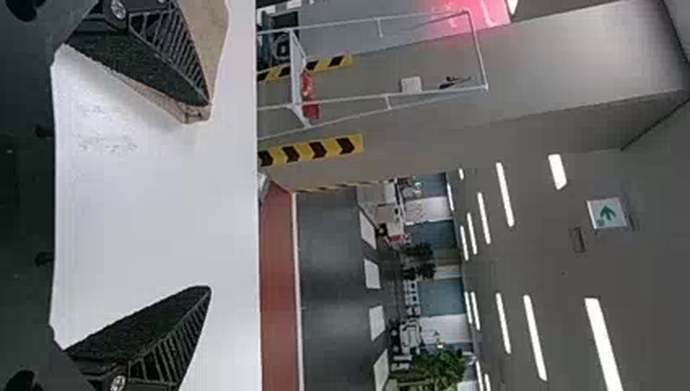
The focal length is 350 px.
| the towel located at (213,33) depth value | 1.5 feet. |
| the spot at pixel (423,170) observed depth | 9.4 feet. |
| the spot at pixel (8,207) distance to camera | 0.3 feet. |
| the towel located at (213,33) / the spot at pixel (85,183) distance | 0.8 feet. |
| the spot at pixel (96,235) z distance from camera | 1.0 feet. |
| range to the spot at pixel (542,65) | 7.1 feet. |
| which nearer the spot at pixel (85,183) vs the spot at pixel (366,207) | The spot at pixel (85,183). |
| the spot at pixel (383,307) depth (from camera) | 27.5 feet. |
